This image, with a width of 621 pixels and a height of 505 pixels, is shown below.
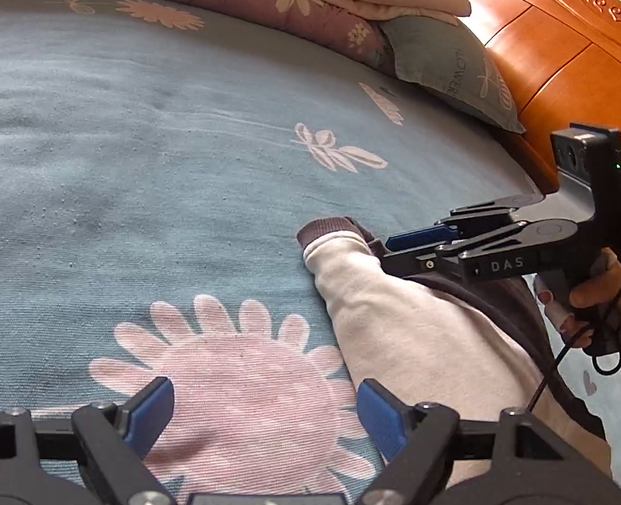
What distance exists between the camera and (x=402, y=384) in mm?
191

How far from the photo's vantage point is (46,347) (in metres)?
0.146

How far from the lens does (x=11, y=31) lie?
316 mm

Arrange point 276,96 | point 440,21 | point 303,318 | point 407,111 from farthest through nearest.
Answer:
point 440,21 → point 407,111 → point 276,96 → point 303,318

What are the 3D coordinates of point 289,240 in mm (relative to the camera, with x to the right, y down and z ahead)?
(-15, -9, 287)

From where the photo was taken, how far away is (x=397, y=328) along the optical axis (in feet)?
0.684

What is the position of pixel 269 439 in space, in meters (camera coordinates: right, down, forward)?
(-0.018, 0.089, 0.175)

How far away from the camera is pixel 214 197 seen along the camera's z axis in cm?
28.0

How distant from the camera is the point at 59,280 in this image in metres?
0.173

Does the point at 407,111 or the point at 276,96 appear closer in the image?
the point at 276,96

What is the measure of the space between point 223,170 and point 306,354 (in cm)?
16.3

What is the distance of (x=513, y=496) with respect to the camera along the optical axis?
5.5 cm

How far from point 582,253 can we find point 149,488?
24.6 cm

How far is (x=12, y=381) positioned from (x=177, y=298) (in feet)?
0.327

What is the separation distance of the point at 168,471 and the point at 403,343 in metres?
0.132

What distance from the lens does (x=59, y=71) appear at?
295mm

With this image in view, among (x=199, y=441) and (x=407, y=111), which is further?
(x=407, y=111)
